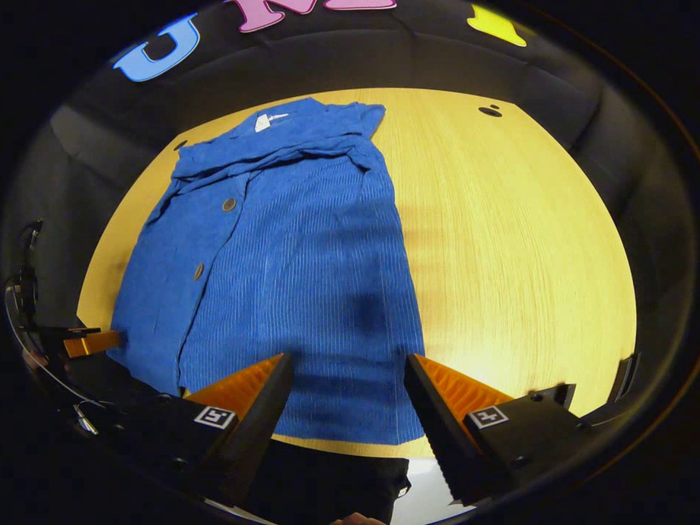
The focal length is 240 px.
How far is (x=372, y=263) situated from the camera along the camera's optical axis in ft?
0.68

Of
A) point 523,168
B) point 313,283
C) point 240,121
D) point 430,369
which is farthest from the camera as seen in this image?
point 240,121

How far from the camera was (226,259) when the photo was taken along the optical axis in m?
0.23

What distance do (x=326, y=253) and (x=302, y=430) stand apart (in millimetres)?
182

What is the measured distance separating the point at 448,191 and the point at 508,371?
221 millimetres

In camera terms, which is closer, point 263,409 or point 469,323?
point 263,409

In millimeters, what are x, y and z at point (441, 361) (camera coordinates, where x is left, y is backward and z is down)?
(-74, -162, 89)

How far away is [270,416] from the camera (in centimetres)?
8.6

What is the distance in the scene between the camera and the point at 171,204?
31.2cm

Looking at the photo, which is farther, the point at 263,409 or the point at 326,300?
the point at 326,300

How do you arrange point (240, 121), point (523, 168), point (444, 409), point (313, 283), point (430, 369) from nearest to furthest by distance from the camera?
point (444, 409) → point (430, 369) → point (313, 283) → point (523, 168) → point (240, 121)

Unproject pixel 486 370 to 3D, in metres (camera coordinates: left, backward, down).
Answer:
(-0.114, -0.149, 0.099)

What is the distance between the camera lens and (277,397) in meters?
0.10

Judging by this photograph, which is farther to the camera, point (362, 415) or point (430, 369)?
point (362, 415)

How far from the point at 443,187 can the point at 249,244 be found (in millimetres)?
233

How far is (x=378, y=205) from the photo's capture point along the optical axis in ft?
0.76

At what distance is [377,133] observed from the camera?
0.32 m

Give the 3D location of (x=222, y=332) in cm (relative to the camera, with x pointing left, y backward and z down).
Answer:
(12.0, -18.8, 7.5)

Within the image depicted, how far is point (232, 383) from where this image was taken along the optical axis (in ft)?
0.32

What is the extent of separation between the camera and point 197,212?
0.936 feet

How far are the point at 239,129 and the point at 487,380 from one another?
2.174ft

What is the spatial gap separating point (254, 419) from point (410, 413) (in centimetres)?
12.1

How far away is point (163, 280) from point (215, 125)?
602 mm
